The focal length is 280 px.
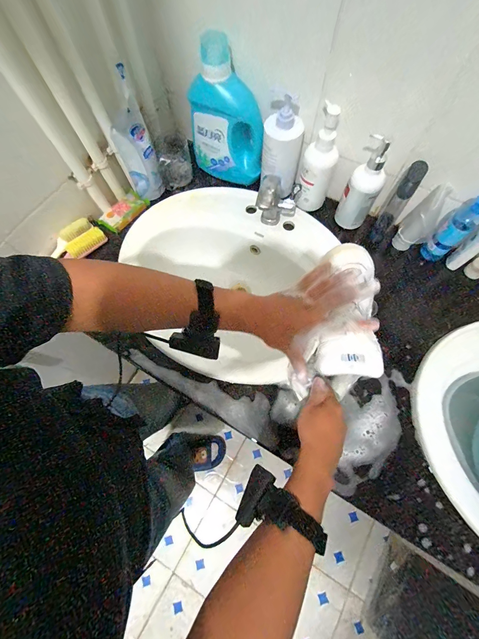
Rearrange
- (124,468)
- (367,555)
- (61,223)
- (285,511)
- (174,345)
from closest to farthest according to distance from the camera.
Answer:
(285,511) → (174,345) → (124,468) → (61,223) → (367,555)

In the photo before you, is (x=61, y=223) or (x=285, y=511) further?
(x=61, y=223)

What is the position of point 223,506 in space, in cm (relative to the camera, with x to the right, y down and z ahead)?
(-6.6, 74.6, 110.9)

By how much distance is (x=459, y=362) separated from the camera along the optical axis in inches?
21.23

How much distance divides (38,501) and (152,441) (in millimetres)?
895

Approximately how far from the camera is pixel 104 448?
43.1cm

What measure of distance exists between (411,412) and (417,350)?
4.89 inches

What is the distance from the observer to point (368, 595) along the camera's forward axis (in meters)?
0.995

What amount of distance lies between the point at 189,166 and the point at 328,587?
1.481 meters

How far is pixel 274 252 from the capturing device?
0.675 metres

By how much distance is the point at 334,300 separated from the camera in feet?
1.240

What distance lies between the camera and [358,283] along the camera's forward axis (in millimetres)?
381

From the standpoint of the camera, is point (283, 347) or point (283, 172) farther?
point (283, 172)

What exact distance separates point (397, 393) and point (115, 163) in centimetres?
75.0

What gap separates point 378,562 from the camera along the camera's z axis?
1.025m

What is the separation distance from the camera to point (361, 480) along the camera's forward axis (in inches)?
19.19

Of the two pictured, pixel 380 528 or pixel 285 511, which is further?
pixel 380 528

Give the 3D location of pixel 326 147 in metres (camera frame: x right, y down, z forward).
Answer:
(0.176, -0.345, 0.560)

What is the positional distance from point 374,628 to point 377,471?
94.8cm

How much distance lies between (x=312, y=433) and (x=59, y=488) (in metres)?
0.339

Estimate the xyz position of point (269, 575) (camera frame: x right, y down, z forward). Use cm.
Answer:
(3.1, 26.5, 28.8)

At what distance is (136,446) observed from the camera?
49.8 centimetres

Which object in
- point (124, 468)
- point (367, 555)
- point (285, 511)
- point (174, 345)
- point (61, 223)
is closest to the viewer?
point (285, 511)
